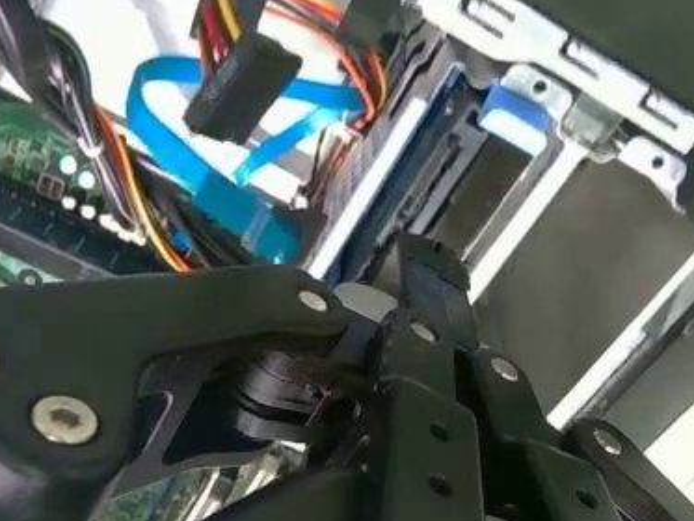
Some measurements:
Which one is deeper in the image, the surface at (646, 473) or the surface at (333, 66)? Tell me briefly.
The surface at (333, 66) is more distant.
Camera distance of the surface at (53, 423)? Measure in inches. Tell me briefly.
Its depth is about 2.8 inches.
Under 20 inches from the camera, the surface at (618, 155)? Reply YES or NO.
YES
How far from the camera would you say the surface at (391, 58) is? Measure in inches. Tell me briefly.
I'd say 10.4 inches.
Compare the depth of the surface at (214, 378) and the surface at (118, 427). Which is farther? Tell me briefly.
My answer is the surface at (214, 378).
